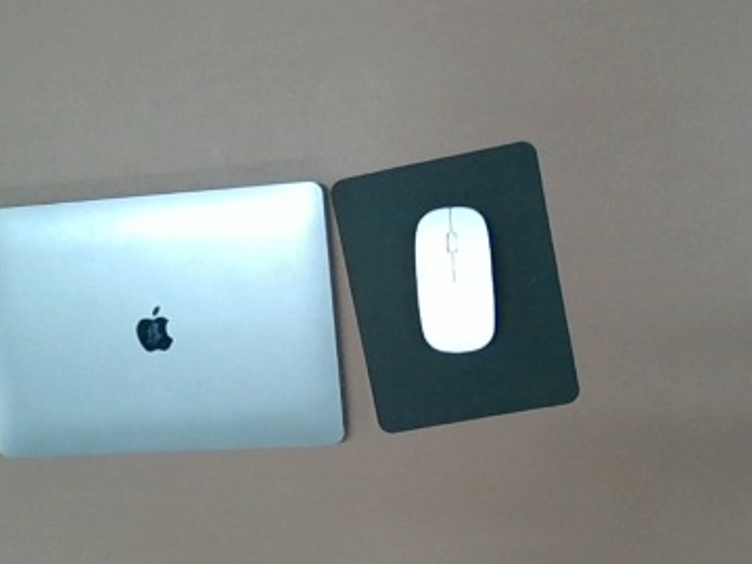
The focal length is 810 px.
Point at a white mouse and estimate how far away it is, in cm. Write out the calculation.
Position in the image: (454, 274)
Edges: (449, 207), (460, 350)
Size in the image = sqrt((460 - 449)**2 + (350 - 207)**2) = 143 px
True size ~ 11.1 cm
Distance from the camera = focal length * true size / size in the image = 810 * 11.1 / 143 = 62.9 cm
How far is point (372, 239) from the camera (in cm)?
64.5
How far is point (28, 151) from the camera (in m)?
0.67
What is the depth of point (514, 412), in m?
0.65
